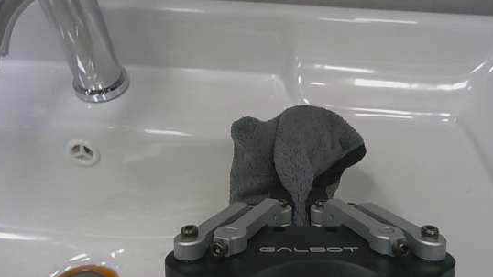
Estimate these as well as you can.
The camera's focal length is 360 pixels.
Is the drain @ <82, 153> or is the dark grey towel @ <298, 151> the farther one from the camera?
drain
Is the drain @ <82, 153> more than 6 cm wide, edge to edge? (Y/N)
N.
